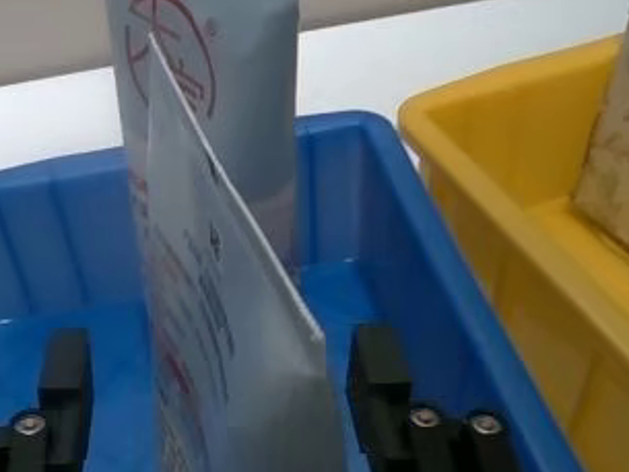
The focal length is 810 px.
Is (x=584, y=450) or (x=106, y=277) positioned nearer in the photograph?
(x=584, y=450)

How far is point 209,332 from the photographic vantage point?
0.457 feet

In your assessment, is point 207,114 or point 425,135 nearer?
point 207,114

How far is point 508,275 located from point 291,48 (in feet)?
0.42

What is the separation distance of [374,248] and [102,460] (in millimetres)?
131

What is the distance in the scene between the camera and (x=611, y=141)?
340 mm

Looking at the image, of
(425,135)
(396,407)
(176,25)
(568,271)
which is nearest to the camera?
(396,407)

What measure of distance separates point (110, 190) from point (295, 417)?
0.21 metres

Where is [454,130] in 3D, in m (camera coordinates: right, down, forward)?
(0.053, -0.041, 0.328)

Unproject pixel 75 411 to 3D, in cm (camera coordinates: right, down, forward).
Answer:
(-4.6, 3.4, 15.0)

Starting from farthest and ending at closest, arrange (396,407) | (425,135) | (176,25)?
(425,135), (176,25), (396,407)

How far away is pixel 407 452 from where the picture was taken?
0.15 metres

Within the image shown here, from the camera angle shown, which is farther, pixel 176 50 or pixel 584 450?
pixel 584 450

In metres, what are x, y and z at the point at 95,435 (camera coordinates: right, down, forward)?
(-0.080, 0.073, 0.288)

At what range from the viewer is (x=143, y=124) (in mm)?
225

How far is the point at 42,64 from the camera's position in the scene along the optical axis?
0.45m

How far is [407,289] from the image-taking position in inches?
11.26

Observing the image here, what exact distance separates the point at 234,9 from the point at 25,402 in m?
0.19

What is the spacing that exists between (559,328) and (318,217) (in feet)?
0.38

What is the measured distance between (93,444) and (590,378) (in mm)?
167

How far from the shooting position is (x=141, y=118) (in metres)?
0.23

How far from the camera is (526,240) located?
0.26m

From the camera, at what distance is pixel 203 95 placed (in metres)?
0.20
